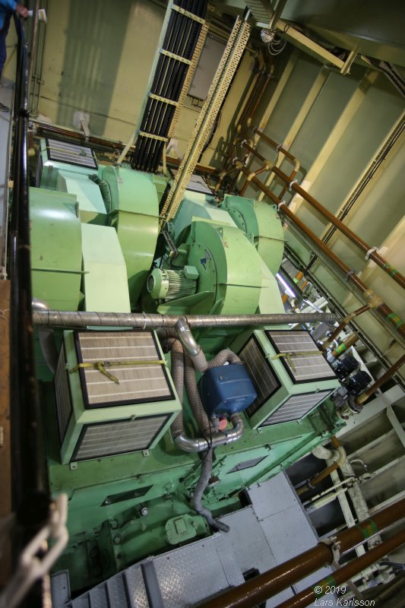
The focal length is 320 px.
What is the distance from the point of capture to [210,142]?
325 inches

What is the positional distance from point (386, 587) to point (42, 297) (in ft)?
18.0

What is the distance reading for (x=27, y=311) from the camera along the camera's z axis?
2.65ft

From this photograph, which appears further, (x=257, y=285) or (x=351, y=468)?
(x=351, y=468)

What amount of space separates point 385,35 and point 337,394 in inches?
155

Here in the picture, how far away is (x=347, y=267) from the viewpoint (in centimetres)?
517

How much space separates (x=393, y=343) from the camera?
15.3 ft

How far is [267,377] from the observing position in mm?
3014

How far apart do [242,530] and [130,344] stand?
3.28 m

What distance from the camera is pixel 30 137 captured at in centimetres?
507

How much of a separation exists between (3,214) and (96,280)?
2.75 feet

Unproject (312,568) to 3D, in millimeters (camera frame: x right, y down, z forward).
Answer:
(483, 1159, 1402)

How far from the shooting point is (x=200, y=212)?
4641 millimetres

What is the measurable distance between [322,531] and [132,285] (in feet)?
16.8

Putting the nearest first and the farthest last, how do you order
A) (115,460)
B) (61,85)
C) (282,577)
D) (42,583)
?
1. (42,583)
2. (282,577)
3. (115,460)
4. (61,85)

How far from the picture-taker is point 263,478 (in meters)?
4.47

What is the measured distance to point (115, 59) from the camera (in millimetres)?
6500

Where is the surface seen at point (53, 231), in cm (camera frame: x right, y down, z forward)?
(-121, -59, 259)

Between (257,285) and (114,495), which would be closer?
(114,495)

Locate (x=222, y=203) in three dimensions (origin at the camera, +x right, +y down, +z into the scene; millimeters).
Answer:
(332, -1690, 5363)

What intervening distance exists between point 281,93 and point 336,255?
4432 mm

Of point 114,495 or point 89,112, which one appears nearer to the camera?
point 114,495

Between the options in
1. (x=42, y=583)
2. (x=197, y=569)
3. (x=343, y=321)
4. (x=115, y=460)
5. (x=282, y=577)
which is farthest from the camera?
(x=343, y=321)
